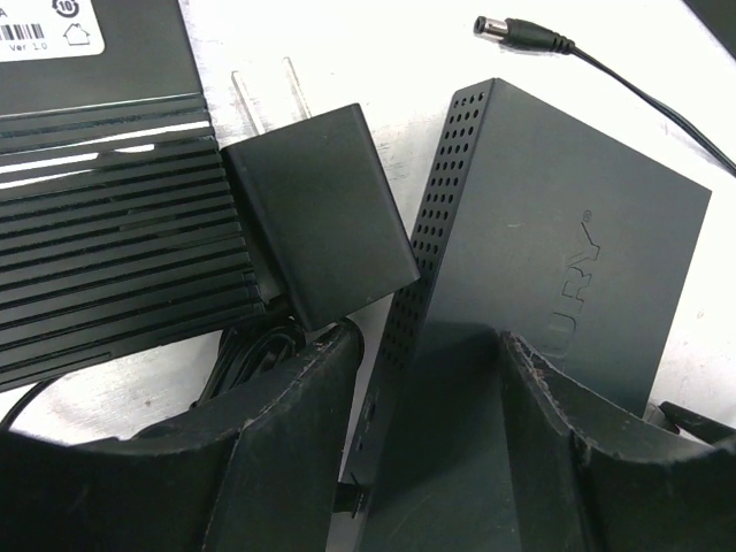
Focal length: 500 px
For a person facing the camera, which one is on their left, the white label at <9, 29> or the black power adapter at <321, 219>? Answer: the black power adapter
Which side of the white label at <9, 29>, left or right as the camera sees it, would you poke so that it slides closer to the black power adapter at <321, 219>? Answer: left
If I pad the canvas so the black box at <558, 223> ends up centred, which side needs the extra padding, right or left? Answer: right
